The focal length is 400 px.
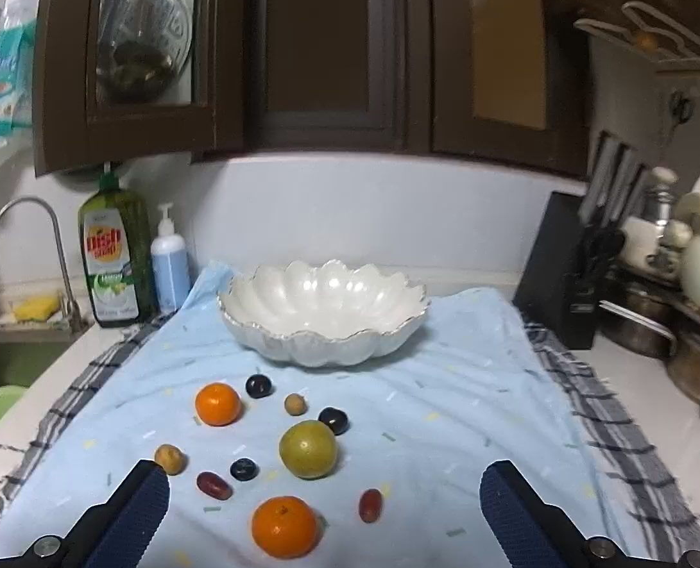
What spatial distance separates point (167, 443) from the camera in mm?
322

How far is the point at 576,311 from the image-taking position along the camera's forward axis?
536mm

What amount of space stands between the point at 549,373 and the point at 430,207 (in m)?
0.34

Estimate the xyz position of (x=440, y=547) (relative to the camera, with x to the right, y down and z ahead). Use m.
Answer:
(0.069, 0.184, 0.231)

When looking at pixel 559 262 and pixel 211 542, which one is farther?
pixel 559 262

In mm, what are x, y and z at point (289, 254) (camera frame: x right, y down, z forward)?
(-102, -52, 674)

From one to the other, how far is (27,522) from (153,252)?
1.491ft

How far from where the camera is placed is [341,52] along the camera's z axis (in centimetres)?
70.3

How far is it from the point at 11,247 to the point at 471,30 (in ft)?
3.33

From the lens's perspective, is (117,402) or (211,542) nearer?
(211,542)

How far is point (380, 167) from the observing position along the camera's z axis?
635mm

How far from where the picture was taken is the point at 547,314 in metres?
0.57

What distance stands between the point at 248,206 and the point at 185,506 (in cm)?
49.3

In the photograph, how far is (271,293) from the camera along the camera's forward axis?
2.029 ft

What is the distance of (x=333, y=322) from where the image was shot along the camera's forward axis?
590 millimetres

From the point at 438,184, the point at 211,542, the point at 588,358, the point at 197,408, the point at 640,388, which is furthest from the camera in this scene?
the point at 438,184

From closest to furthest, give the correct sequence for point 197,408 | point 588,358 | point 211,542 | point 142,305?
point 211,542
point 197,408
point 588,358
point 142,305

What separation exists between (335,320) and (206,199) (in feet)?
0.98

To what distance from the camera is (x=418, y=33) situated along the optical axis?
62.1cm

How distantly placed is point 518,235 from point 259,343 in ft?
1.68

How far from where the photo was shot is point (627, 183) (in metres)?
0.44

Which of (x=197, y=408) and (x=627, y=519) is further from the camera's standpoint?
(x=197, y=408)

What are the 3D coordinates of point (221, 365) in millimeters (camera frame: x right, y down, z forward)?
(-158, 97, 461)
